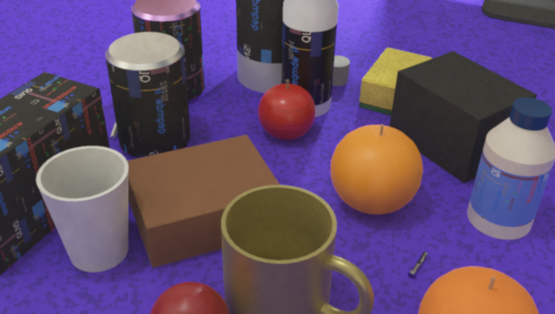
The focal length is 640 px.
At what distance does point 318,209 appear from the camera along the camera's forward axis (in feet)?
1.545

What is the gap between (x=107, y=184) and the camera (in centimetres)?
53.2

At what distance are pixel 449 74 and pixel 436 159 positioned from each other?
0.086 meters

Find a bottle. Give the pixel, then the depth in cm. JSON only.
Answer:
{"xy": [513, 171], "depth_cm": 52.1}

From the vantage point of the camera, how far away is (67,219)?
1.572 feet

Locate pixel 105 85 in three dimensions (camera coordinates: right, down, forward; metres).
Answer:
(-0.205, -0.086, 0.763)

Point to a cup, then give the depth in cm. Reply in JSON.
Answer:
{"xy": [91, 217], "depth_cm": 47.9}

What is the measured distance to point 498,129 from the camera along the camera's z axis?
0.533m

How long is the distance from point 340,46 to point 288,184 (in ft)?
0.992

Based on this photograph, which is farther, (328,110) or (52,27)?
(52,27)

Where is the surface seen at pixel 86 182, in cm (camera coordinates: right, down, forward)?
(-15.9, 2.1, 53.1)

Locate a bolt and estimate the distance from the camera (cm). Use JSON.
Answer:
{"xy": [417, 265], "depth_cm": 52.9}

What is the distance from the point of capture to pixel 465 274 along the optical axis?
43.2 cm

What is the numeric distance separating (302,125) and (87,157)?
8.85 inches

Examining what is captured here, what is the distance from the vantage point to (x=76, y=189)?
0.530 metres

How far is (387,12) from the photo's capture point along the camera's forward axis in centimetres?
94.8

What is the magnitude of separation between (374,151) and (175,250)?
7.30 inches

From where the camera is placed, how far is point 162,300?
435mm

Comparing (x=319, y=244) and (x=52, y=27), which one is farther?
(x=52, y=27)

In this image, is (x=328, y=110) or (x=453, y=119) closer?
(x=453, y=119)

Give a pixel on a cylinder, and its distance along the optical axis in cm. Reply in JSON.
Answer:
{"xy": [340, 70], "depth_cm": 76.0}
